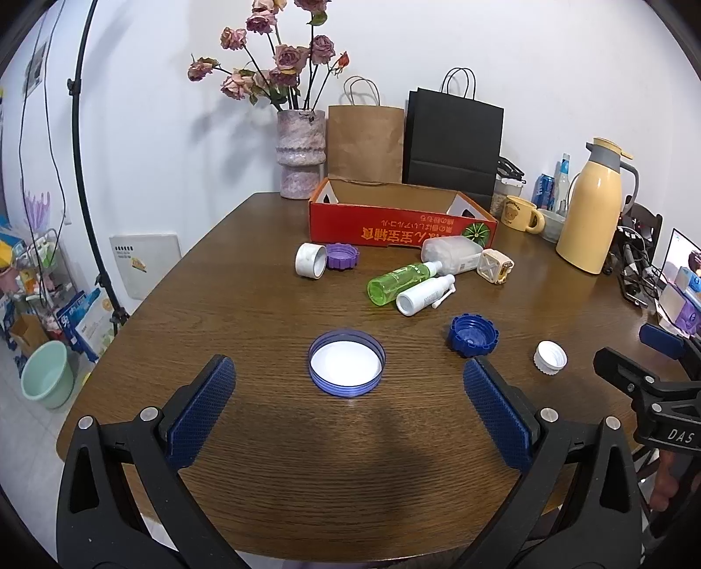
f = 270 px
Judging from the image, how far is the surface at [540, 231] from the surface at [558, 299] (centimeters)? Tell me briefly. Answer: 32.1 cm
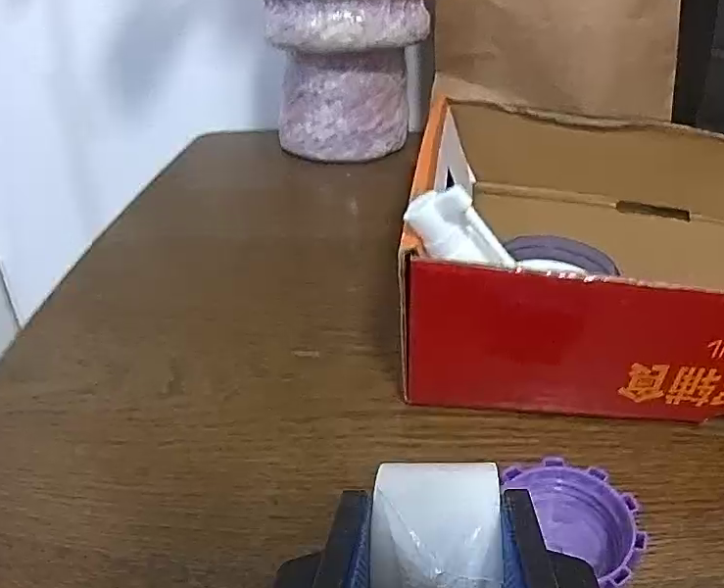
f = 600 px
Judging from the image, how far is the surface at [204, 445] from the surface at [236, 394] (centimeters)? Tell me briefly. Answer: 3.1 cm
